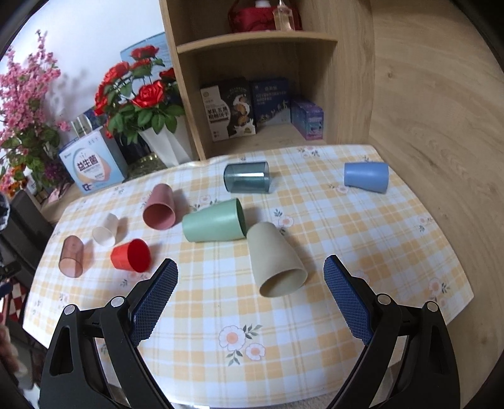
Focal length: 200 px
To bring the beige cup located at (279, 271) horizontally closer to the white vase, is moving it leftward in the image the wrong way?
No.
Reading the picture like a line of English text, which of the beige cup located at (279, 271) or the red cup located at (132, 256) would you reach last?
The beige cup.
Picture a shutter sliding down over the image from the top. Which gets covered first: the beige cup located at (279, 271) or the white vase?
The white vase.
